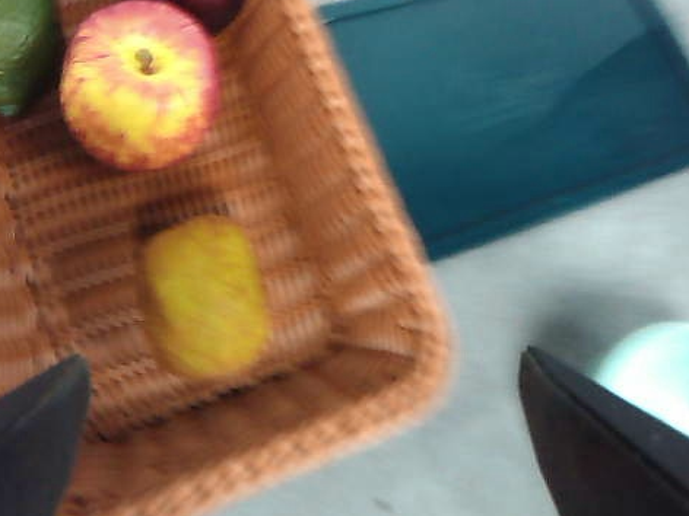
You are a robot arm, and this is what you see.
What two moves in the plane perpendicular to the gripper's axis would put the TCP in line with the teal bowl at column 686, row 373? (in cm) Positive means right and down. [20.5, 13.9]
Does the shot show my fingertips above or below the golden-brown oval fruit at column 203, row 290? below
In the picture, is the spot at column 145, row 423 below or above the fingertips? below
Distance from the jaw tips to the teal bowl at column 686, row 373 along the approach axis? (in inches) 8.0
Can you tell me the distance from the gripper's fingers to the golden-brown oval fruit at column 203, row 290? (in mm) 156
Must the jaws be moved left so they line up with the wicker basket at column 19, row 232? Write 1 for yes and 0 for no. 1
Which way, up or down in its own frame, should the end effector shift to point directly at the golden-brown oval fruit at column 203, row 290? down
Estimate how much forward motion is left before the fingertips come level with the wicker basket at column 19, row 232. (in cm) 18.6
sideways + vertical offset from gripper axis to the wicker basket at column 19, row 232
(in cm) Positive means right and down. [-13.7, 4.9]
